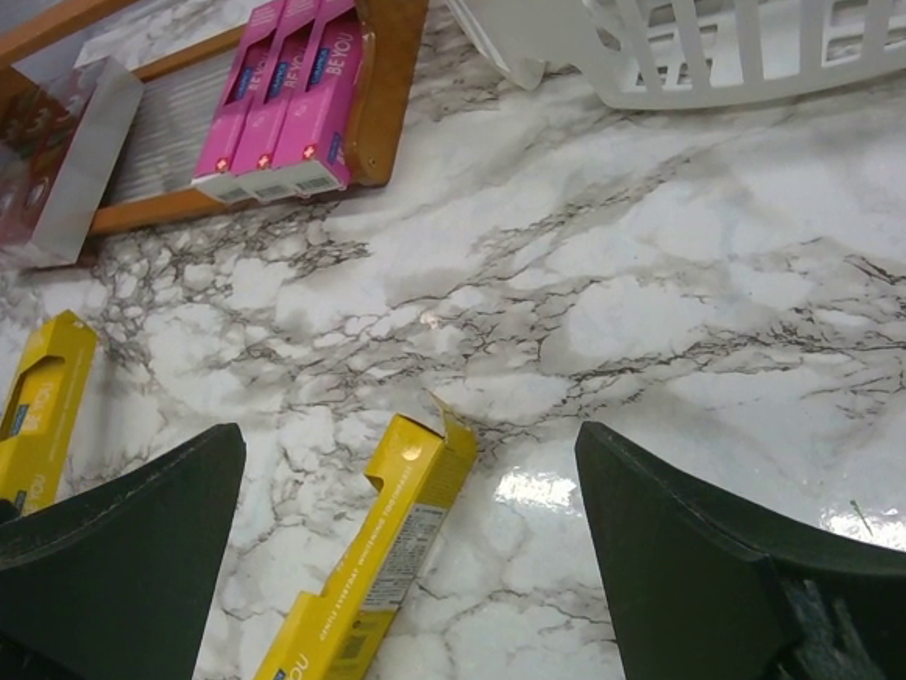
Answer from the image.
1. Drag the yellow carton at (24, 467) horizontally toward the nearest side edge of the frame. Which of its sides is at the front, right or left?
Left
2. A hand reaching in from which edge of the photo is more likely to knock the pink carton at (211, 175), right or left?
Left
